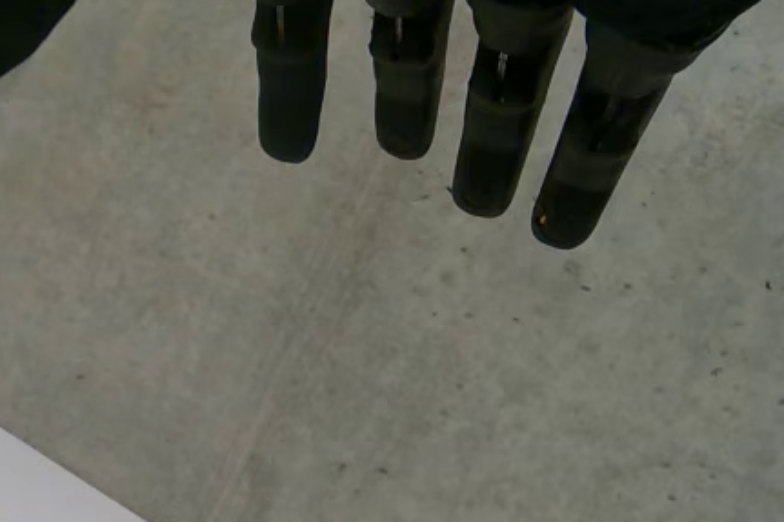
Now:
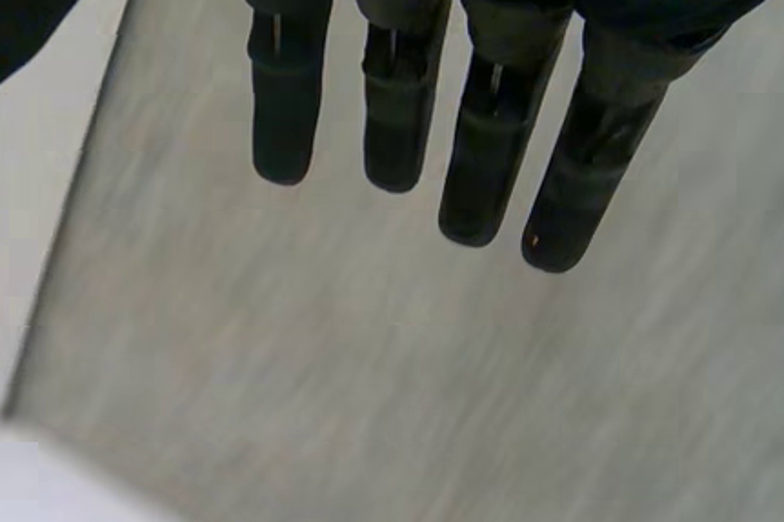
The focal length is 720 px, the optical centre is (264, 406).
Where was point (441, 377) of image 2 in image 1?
[265, 316]
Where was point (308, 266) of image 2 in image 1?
[156, 204]
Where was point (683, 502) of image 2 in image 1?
[445, 434]
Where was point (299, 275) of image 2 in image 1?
[147, 211]
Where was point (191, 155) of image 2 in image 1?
[52, 81]
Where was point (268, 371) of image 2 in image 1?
[113, 299]
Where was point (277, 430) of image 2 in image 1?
[118, 353]
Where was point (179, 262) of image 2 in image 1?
[33, 186]
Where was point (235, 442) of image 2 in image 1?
[79, 363]
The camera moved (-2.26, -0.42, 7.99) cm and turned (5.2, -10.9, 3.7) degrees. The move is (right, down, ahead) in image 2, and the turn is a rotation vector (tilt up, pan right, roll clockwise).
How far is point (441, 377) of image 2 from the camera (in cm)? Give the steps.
Same point in image 1: (265, 316)
Lens distortion: small
Corrected for the turn = (265, 316) rotated by (-5.2, 10.9, -3.7) degrees = (399, 377)
Disparity in x = 399 - 441 = -42 px
Pixels from centre = 399 - 264 = 135 px
Depth = (focal length · move right - pixels from centre · move ahead) / disparity = (720 · (-2.26) - 135 · 7.99) / (-42) = (-1627.2 - 1078.65) / (-42) = -2705.85 / (-42) = 64.4 cm
